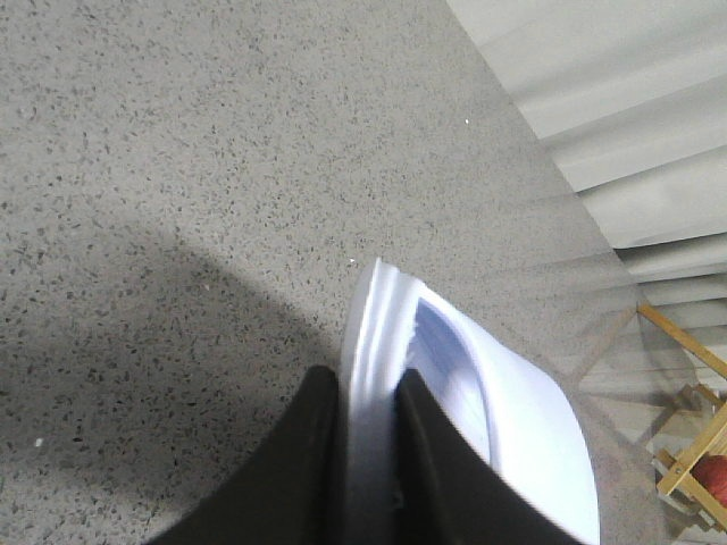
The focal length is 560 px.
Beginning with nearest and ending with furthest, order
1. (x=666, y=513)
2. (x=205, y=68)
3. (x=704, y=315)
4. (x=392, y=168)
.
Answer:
(x=205, y=68) → (x=392, y=168) → (x=666, y=513) → (x=704, y=315)

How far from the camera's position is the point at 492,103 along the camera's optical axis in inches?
23.13

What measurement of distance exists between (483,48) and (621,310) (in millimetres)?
485

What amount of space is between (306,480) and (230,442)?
19.3cm

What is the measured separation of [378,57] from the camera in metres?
0.42

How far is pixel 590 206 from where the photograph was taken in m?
0.82

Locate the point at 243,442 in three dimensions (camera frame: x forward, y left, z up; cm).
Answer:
(25.7, 5.5, -8.8)

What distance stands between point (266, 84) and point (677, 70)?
0.47 metres

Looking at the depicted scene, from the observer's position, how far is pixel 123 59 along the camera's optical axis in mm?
244

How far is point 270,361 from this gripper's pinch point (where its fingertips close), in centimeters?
17.0

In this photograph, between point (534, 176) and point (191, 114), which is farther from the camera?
point (534, 176)

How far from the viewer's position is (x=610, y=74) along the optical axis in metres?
0.60

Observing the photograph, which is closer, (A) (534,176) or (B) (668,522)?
(A) (534,176)

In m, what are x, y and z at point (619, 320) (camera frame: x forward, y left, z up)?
(0.836, -0.378, -0.105)

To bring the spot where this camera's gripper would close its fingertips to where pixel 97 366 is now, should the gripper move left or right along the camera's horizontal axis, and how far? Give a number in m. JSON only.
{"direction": "left", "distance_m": 0.099}

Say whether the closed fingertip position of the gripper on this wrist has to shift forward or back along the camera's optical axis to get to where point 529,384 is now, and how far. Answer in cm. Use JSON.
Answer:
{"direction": "forward", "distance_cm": 2.4}

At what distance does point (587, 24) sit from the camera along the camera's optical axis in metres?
0.57

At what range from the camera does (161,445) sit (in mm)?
225

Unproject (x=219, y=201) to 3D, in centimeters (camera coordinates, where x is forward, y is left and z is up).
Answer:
(27.1, 7.0, 2.3)

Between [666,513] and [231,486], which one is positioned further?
[666,513]

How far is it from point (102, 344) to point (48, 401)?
2.7cm

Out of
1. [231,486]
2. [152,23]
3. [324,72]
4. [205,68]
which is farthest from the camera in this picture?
[324,72]

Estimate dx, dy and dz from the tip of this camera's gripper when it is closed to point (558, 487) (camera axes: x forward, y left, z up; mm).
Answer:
(9, -44, -20)

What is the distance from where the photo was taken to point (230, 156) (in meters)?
0.28

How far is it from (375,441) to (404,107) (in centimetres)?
37.1

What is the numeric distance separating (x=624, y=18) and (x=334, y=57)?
13.54 inches

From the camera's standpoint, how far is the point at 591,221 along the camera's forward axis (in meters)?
0.81
